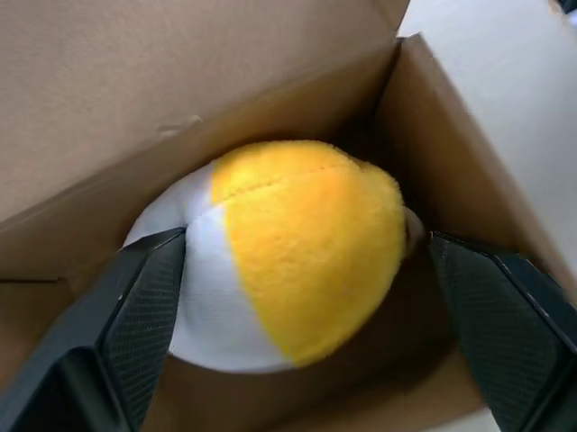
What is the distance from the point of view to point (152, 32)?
84 mm

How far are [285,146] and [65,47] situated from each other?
2.28 inches

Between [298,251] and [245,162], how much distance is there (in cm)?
2.6

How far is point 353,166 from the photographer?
0.284 ft

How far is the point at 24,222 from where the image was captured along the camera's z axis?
8.3 centimetres

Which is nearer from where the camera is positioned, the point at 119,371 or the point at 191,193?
the point at 119,371

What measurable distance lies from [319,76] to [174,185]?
1.85 inches

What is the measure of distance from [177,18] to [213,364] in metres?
0.09

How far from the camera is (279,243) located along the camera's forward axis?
0.08 metres

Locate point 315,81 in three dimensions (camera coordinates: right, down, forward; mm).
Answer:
(7, -33, 86)

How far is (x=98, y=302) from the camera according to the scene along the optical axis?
62 mm

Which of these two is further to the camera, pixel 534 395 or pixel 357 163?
pixel 357 163

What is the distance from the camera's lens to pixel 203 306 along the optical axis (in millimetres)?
88

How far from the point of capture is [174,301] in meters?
0.09

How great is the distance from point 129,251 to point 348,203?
0.164 feet

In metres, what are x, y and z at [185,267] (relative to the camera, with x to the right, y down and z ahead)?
(-0.026, 0.013, 0.089)

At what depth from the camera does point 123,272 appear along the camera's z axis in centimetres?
6.9

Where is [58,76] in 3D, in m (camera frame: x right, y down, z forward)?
(-0.055, -0.033, 0.083)

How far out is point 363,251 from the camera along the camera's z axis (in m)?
0.09

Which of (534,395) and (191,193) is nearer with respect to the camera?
(534,395)
